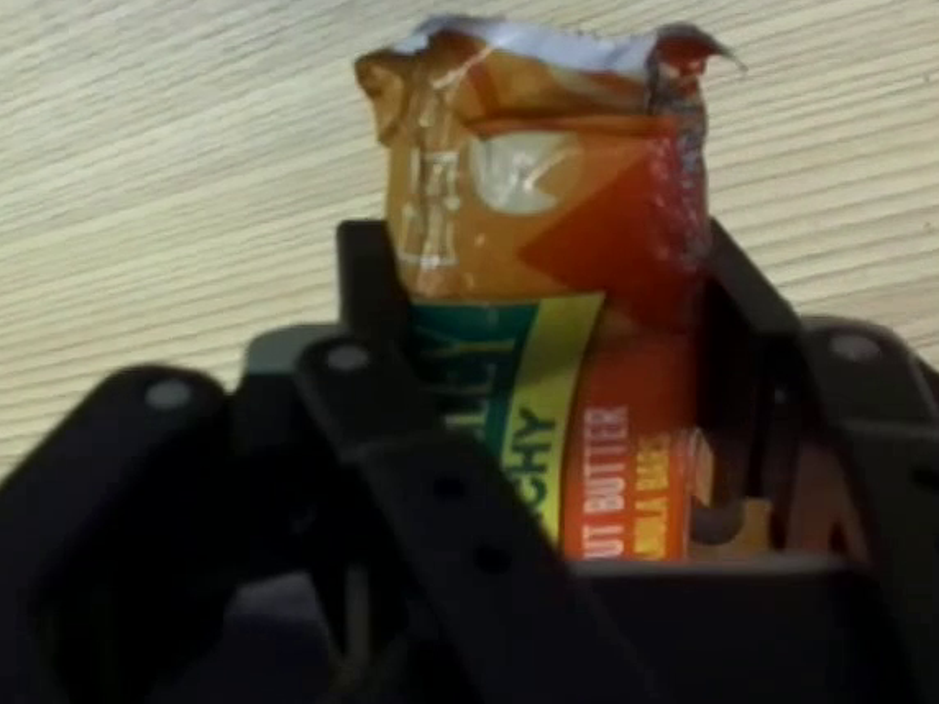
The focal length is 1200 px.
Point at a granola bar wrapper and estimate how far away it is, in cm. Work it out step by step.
Location: (539, 120)
Opposite edges: (404, 284), (701, 293)
Apparent size = √((701 − 404)² + (293 − 284)²) = 297 px
Physical size ≈ 3.6 cm
Depth = focal length × physical size ÷ apparent size = 1200 × 3.6 ÷ 297 = 14.5 cm
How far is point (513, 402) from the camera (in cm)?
14.8
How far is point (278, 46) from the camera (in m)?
0.317
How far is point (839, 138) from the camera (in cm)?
30.1
